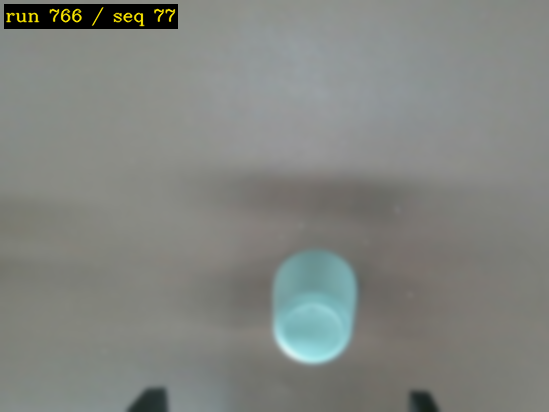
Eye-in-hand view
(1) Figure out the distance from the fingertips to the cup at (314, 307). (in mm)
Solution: approximately 128mm
